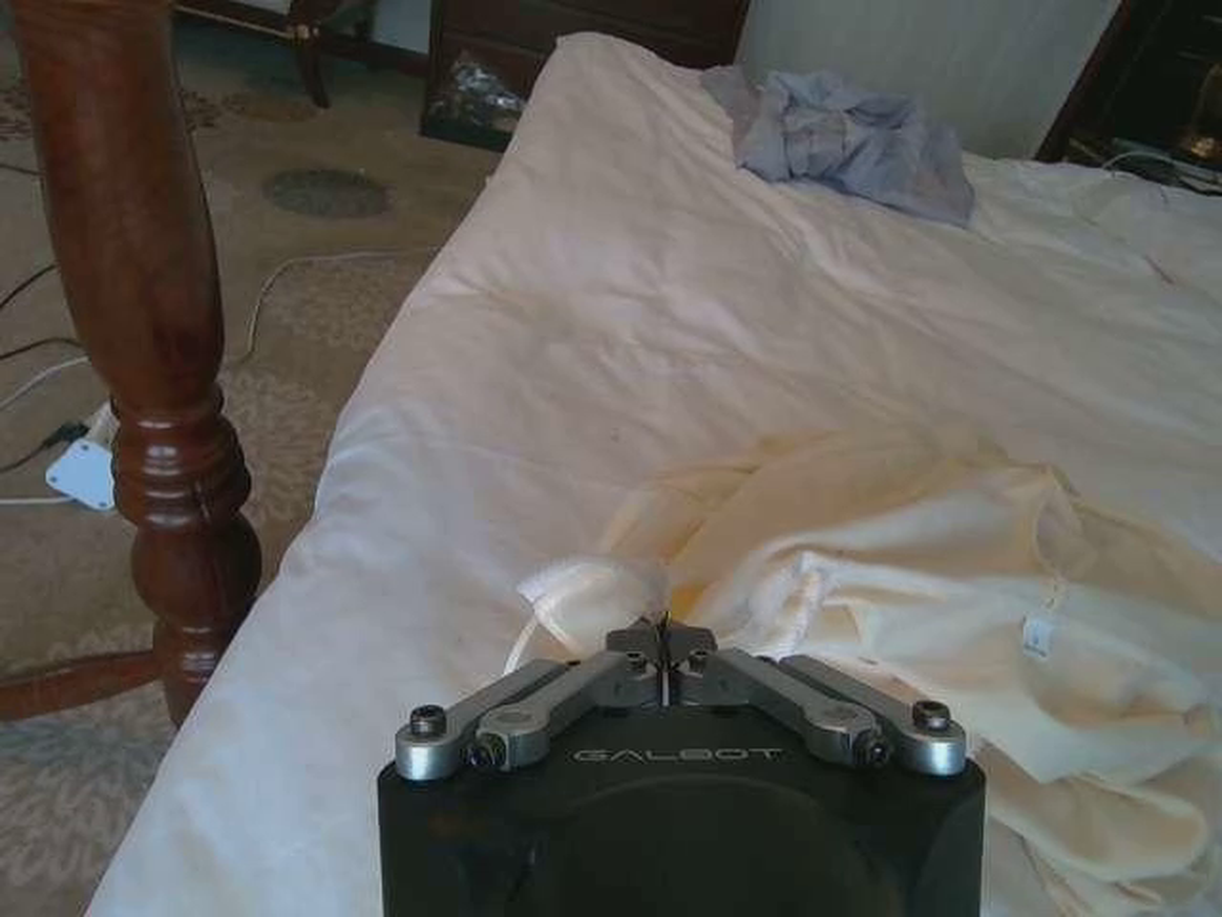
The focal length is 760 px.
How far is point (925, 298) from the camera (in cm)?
88.0
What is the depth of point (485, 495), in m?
0.444
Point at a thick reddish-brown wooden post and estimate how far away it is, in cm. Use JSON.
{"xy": [121, 176], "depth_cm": 45.3}
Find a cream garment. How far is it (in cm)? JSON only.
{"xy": [923, 562], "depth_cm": 35.4}
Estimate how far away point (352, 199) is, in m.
2.188
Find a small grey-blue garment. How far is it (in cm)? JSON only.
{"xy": [829, 132], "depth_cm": 112.2}
